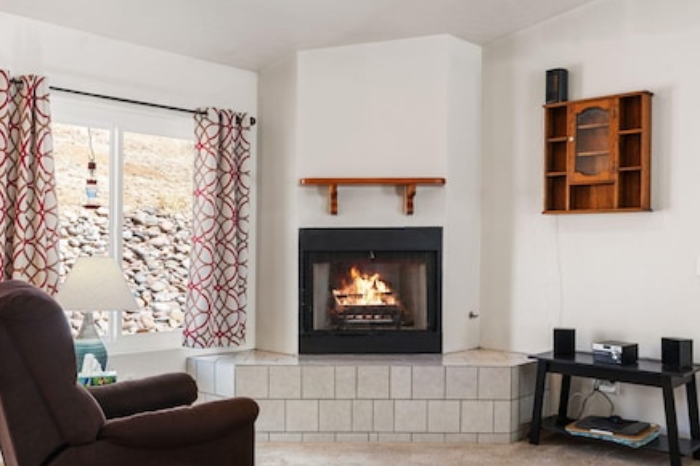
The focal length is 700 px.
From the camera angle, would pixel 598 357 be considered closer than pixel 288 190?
Yes

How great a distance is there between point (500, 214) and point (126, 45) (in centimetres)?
266

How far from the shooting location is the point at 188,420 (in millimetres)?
2521

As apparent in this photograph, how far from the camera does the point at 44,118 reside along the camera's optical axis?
376cm

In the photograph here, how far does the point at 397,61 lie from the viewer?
4.66m

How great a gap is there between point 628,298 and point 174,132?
3027mm

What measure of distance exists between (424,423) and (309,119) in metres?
2.07

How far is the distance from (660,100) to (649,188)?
52cm

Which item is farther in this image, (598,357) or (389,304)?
(389,304)

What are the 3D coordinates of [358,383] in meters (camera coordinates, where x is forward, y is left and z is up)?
(4.20, -0.05, -0.90)

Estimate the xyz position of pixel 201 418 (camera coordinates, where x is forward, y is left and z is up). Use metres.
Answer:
(2.54, 0.54, -0.67)

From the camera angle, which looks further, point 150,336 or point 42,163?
point 150,336

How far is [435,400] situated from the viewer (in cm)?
419

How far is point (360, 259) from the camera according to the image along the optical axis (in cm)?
467

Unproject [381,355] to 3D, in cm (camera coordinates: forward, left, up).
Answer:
(451, -20, -79)

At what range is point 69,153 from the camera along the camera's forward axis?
4.09 meters

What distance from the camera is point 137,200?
439 cm

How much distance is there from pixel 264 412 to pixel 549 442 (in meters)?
1.71

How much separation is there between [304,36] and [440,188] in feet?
4.32

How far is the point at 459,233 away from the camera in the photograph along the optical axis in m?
4.75

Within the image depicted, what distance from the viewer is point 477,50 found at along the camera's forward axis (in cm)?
492
